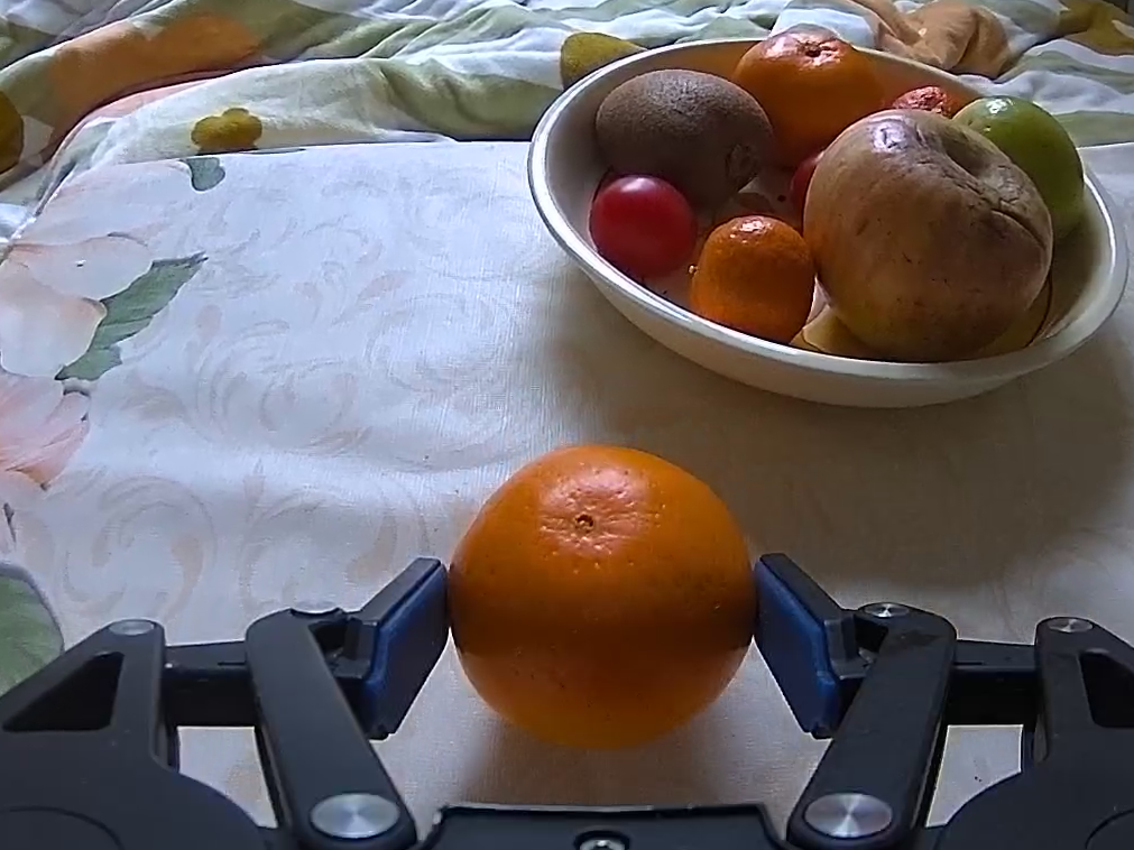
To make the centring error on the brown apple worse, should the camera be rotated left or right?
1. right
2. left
2

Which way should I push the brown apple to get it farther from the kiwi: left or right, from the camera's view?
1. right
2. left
1

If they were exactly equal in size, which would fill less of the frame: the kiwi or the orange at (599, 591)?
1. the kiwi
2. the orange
1

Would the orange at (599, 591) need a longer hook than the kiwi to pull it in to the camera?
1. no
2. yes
1

